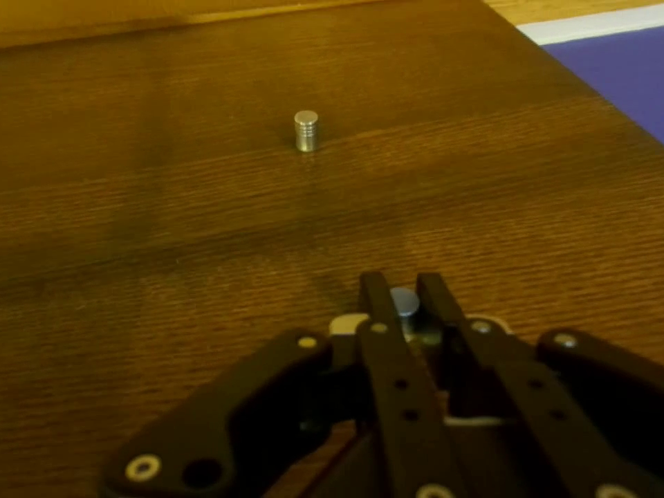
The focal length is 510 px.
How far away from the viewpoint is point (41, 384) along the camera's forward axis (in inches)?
6.52

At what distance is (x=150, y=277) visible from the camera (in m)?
0.20

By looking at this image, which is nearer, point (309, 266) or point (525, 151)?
point (309, 266)

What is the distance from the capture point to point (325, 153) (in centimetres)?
25.9

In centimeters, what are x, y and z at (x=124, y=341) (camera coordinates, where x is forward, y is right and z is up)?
(17.8, -7.4, -3.3)

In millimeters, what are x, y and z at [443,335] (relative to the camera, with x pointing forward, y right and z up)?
(139, 30, -23)

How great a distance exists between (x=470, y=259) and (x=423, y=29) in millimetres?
220

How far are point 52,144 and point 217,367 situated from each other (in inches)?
6.64

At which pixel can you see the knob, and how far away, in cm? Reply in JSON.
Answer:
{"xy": [405, 301], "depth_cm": 15.5}

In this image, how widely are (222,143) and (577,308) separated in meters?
0.18

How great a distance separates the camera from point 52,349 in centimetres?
17.5

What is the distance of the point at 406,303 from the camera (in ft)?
0.51

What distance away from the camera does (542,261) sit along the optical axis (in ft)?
0.68

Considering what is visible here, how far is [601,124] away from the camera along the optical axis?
278mm

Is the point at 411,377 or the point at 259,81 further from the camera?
the point at 259,81

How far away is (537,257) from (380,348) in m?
0.12

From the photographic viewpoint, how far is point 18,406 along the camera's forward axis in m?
0.16

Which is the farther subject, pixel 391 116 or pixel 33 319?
pixel 391 116

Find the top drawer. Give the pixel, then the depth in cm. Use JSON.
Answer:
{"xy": [279, 297], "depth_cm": 19.3}
